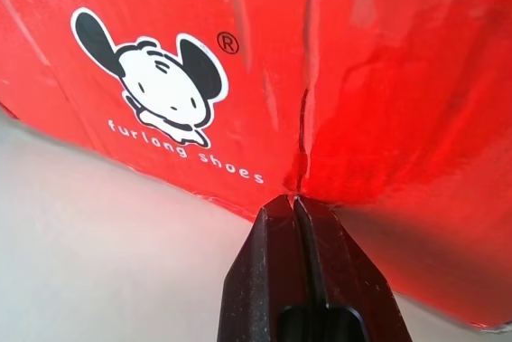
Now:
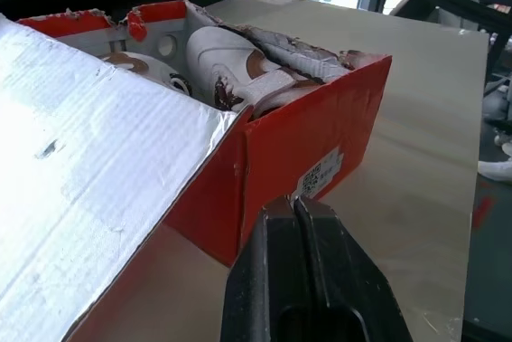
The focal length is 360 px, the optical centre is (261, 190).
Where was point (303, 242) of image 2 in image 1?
on the gripper
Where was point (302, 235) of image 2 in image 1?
on the gripper
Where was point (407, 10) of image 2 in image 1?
out of view
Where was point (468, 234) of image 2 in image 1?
out of view
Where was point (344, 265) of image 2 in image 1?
on the gripper
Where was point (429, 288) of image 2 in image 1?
out of view
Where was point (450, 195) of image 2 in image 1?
out of view
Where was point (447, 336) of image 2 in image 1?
out of view
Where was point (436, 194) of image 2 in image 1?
out of view
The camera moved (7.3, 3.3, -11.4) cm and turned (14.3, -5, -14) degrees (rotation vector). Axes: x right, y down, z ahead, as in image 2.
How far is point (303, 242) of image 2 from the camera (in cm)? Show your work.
Match in image 1: it moves with the camera, so can't triangulate
Estimated depth ~ 7.3 cm
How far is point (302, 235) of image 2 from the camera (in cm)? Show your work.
Match in image 1: it moves with the camera, so can't triangulate
Estimated depth ~ 7.5 cm
